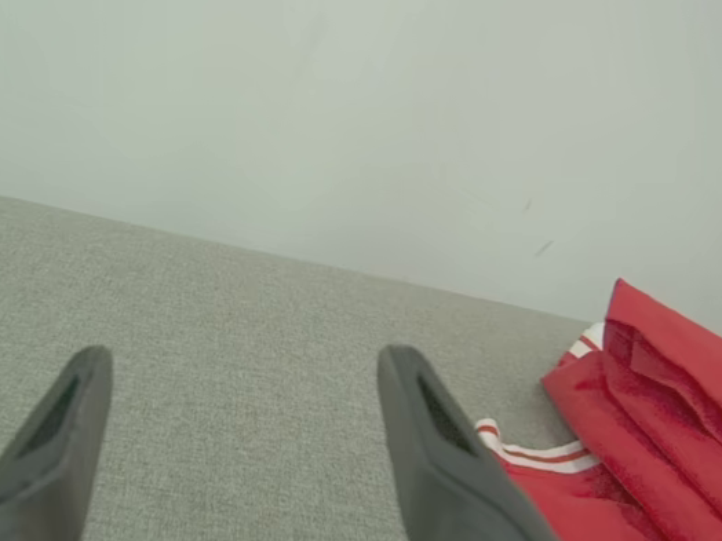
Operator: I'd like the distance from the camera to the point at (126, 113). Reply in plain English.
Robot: Looks like 52.6 centimetres.
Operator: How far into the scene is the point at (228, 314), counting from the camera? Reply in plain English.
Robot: 32.5 centimetres or so.
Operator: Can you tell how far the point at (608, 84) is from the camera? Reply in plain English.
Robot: It's 58.8 centimetres away.
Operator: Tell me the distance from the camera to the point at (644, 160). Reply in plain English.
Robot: I'd estimate 62.0 centimetres.
